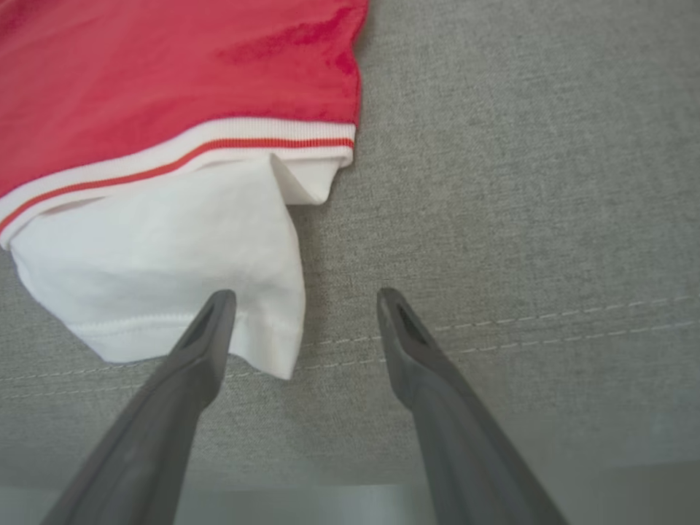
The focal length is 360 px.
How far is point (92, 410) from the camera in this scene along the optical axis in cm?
13.6

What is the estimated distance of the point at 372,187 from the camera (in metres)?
0.12

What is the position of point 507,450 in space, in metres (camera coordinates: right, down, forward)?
(0.027, 0.033, 0.062)

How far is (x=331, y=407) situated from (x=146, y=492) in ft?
0.24

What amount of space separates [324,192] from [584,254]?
82mm

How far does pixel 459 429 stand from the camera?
6.6 centimetres

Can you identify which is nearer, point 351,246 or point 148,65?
point 351,246

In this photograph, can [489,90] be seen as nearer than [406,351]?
No

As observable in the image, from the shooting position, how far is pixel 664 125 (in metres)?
0.12

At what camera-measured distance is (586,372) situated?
4.53 inches

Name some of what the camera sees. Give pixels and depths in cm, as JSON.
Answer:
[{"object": "white sleeve", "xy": [165, 247], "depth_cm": 10.6}, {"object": "bare cushion", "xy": [581, 219], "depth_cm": 11.6}]

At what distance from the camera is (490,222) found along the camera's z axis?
11.8cm

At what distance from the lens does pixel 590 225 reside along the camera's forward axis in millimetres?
115

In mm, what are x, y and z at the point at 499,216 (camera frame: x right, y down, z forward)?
(46, -14, 118)

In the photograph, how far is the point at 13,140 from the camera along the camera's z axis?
0.17 meters

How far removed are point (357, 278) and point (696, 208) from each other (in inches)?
4.05

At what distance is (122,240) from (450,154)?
110mm
